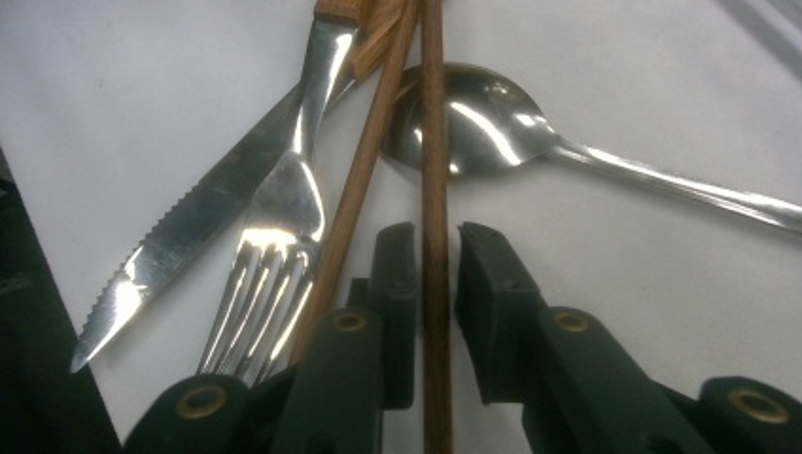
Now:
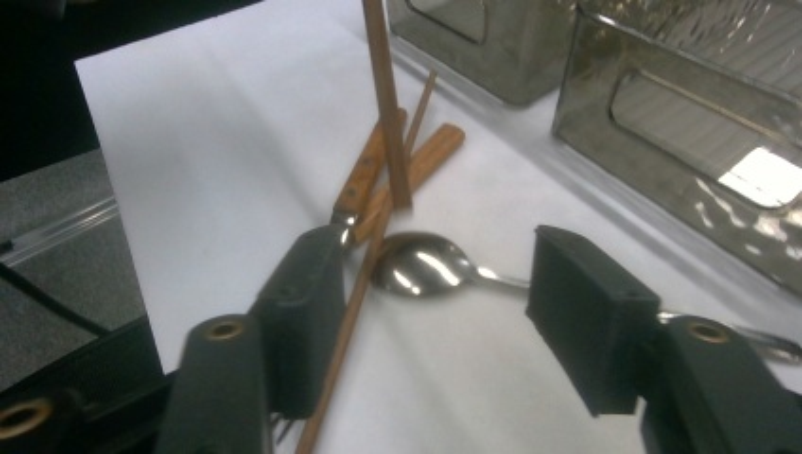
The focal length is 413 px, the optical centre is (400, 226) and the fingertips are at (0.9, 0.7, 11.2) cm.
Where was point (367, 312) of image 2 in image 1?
[375, 199]
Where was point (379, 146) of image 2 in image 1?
out of view
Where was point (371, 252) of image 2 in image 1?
[383, 97]
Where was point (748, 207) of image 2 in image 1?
out of view
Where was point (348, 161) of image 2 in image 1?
out of view
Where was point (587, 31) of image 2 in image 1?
out of view
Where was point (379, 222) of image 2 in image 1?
[396, 41]
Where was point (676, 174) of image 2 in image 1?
out of view
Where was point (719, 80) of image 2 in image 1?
out of view
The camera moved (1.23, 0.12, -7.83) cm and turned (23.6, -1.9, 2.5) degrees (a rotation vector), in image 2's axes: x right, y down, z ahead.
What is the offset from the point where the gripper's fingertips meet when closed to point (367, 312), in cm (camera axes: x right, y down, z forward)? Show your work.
In image 1: (375, 199)
Lens distortion: small
Corrected for the turn = (375, 199) rotated by (-23.6, 1.9, -2.5) degrees = (391, 376)
Disparity in y = 376 - 312 = 64 px
Pixels from centre = 376 - 226 = 150 px
Depth = (focal length * move down - pixels from centre * move ahead) / disparity = (413 * 0.12 - 150 * (-7.83)) / 64 = (49.56 - (-1174.5)) / 64 = 1224.06 / 64 = 19.1 cm
Right of the camera = (x - centre x) * depth / focal length = (367 - 400) * 19.1 / 413 = -1.5 cm
Down from the camera = (y - centre y) * depth / focal length = (312 - 226) * 19.1 / 413 = 4.0 cm
From the fingertips = (right, down, depth) - fingertips = (-1.5, 4.0, 19.1) - (0.9, 0.7, 11.2) = (-2.4, 3.3, 7.9) cm
Between the fingers? no
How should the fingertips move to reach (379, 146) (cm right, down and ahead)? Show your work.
In image 1: out of view, so can't triangulate
Estimated depth: about 23.5 cm
Right of the camera = (x - centre x) * depth / focal length = (379 - 400) * 23.5 / 413 = -1.2 cm
Down from the camera = (y - centre y) * depth / focal length = (146 - 226) * 23.5 / 413 = -4.6 cm
From the fingertips = (right, down, depth) - fingertips = (-1.2, -4.6, 23.5) - (0.9, 0.7, 11.2) = (-2.1, -5.3, 12.3) cm
Between the fingers? no
